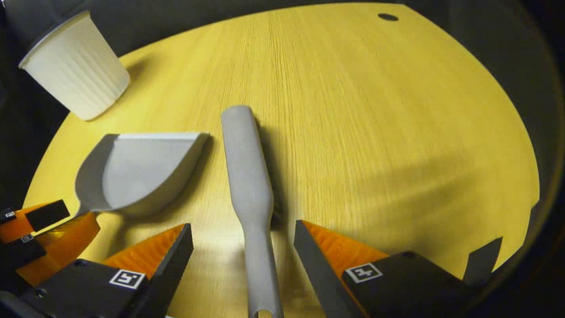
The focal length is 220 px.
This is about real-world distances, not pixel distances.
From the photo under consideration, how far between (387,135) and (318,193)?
11.2 centimetres

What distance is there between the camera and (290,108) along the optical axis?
10.74 inches

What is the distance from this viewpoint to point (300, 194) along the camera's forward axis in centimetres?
21.2

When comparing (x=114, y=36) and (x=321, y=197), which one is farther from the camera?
(x=114, y=36)

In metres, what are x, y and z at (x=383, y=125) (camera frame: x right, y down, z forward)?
(0.124, -0.041, 0.240)

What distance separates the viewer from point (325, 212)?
7.82 inches

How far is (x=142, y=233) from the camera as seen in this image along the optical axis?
0.196 m

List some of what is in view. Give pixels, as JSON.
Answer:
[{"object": "broom", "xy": [251, 207]}]

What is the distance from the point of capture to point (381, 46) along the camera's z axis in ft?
1.064

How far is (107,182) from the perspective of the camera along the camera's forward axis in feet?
0.798

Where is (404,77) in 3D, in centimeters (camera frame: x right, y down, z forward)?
(19.8, -13.3, 27.9)

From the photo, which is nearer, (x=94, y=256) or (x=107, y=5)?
(x=94, y=256)

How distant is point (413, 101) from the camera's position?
9.97 inches

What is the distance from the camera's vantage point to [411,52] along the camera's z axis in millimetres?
308

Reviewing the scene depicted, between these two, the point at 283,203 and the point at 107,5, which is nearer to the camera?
the point at 283,203

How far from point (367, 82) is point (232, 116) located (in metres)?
0.204

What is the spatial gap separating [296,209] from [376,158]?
0.103m

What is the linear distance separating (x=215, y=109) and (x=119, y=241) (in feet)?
0.806
